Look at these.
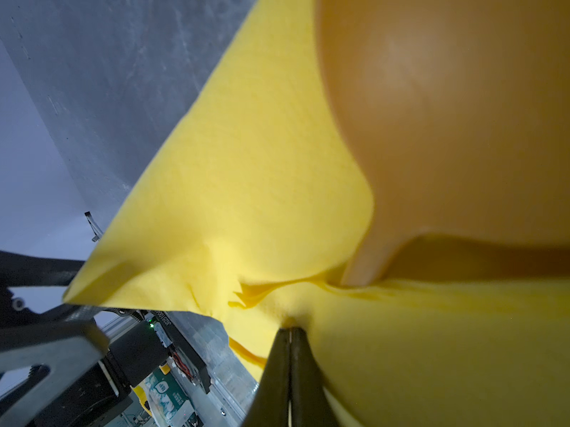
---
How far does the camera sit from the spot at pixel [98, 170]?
0.235 m
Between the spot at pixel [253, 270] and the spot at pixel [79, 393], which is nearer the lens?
The spot at pixel [253, 270]
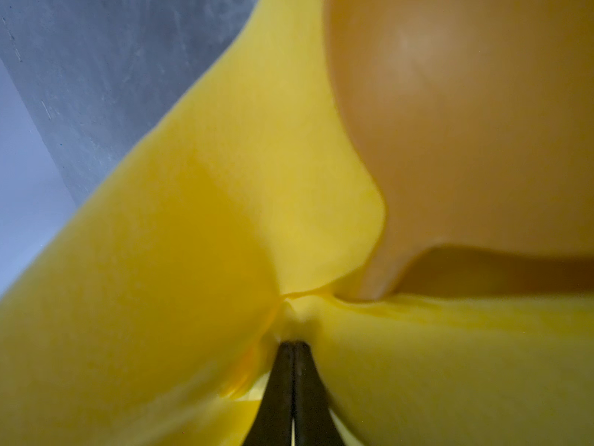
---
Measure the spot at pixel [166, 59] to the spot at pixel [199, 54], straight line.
0.019 m
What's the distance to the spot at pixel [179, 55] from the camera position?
0.072 m
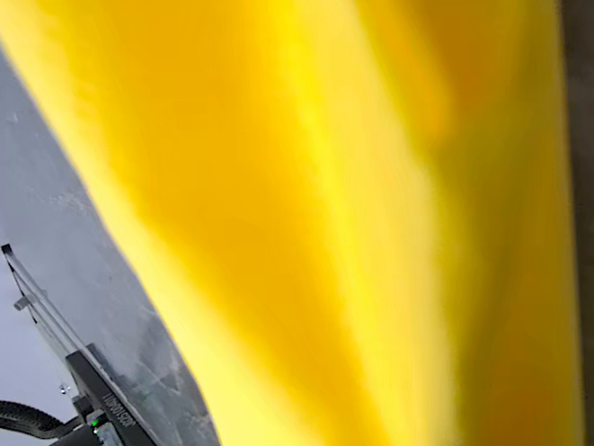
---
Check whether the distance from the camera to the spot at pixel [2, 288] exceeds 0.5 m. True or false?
True
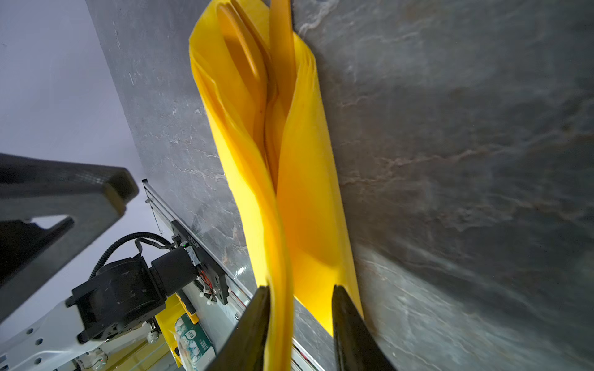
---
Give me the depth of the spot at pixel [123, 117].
0.476 m
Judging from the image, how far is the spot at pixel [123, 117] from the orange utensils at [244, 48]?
0.540 m
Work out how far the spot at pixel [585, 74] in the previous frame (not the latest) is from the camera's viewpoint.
0.048 m
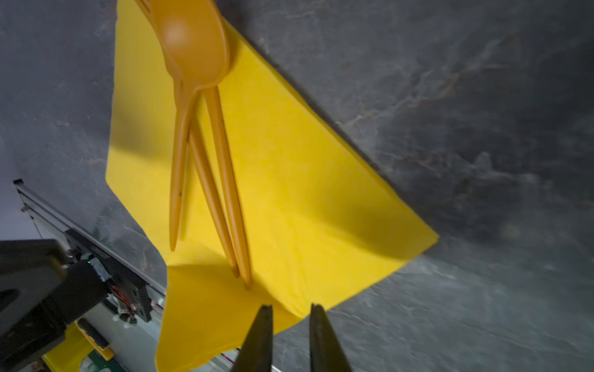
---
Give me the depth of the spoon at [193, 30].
0.103 m
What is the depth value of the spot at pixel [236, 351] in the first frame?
0.146 m
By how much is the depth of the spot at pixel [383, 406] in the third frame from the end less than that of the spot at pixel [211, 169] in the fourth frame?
0.138 m
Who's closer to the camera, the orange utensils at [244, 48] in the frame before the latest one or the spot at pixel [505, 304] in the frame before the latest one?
The spot at pixel [505, 304] in the frame before the latest one
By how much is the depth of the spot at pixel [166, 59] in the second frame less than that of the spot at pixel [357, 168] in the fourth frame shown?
0.024 m
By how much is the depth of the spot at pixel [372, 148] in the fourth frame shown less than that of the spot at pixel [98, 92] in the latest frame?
0.098 m
